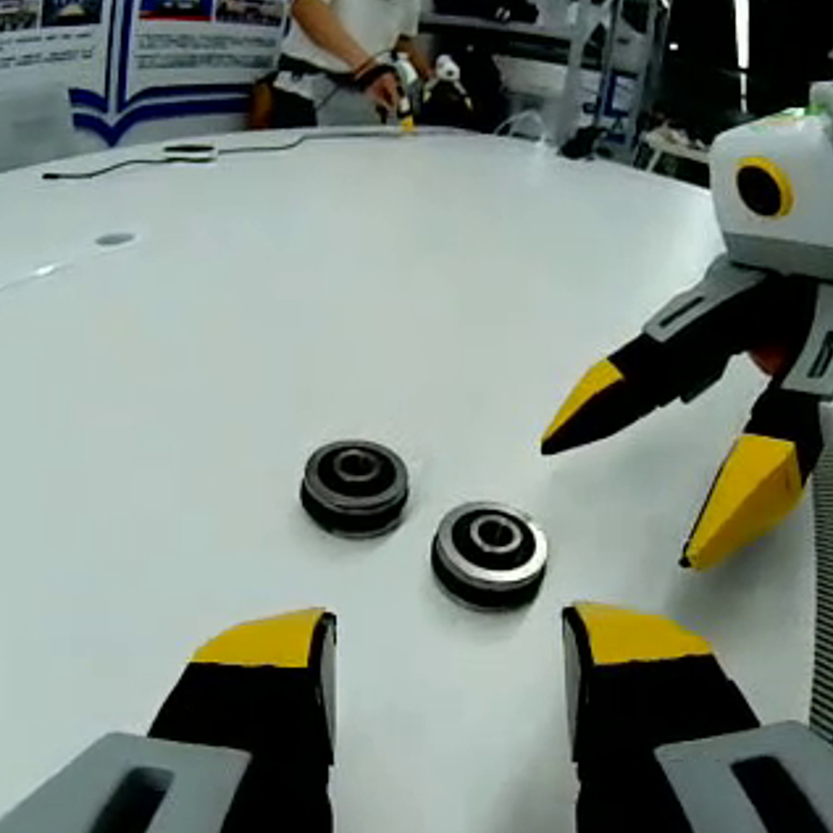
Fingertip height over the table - 2.4 inches.
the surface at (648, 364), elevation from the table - 2.6 inches.
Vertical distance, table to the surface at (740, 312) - 3.8 inches.
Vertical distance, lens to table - 6.6 inches.
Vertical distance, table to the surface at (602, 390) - 2.1 inches.
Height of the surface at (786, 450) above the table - 3.3 inches.
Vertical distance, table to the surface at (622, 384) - 2.3 inches.
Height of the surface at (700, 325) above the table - 3.4 inches.
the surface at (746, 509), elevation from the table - 2.6 inches.
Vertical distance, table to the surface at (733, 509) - 2.6 inches.
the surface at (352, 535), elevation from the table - 0.0 inches.
